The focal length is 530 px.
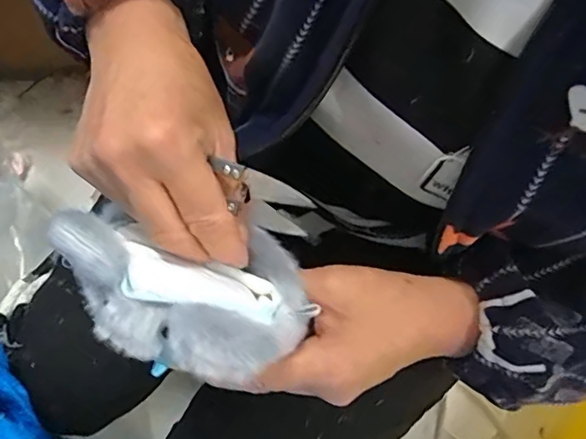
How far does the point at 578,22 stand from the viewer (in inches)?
7.50

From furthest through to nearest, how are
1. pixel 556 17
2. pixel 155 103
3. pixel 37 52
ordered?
pixel 37 52
pixel 155 103
pixel 556 17

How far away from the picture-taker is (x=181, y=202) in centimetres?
22.6

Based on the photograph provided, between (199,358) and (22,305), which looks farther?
(22,305)

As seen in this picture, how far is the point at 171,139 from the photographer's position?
21.4cm

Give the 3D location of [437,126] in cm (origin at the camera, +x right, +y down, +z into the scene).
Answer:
(6.5, -4.2, 23.9)

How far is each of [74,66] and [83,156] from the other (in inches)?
26.89

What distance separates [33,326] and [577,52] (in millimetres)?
370

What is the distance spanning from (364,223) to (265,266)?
0.378 ft

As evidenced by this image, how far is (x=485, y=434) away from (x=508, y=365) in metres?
0.528

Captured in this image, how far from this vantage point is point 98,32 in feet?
0.834

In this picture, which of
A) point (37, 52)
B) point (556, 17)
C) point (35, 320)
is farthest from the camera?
point (37, 52)

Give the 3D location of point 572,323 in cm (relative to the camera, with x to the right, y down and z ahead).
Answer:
(14.1, 5.2, 26.7)

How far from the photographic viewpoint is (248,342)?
21.9cm

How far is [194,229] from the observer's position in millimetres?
234

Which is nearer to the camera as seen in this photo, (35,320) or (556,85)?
(556,85)

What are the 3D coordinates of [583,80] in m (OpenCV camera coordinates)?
(0.108, -0.052, 0.197)

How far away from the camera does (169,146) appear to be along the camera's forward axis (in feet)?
0.702

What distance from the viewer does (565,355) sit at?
259 mm

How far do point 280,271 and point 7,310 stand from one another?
0.868 feet

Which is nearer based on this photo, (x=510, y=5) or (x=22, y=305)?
(x=510, y=5)

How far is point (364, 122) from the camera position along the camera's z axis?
27.0 cm

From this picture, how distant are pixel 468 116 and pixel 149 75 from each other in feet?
0.455
